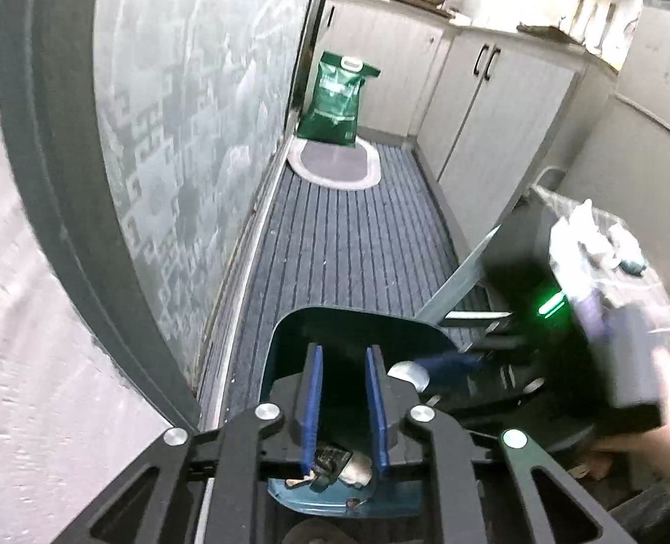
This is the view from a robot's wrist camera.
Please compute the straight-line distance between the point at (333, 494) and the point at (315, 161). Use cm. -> About 110.2 centimeters.
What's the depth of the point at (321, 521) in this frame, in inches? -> About 14.5 inches.
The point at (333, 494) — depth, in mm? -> About 415 millimeters.
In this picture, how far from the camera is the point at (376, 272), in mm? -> About 811 millimeters.
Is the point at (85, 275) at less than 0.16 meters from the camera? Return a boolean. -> True
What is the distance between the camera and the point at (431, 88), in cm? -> About 122.1 centimeters.
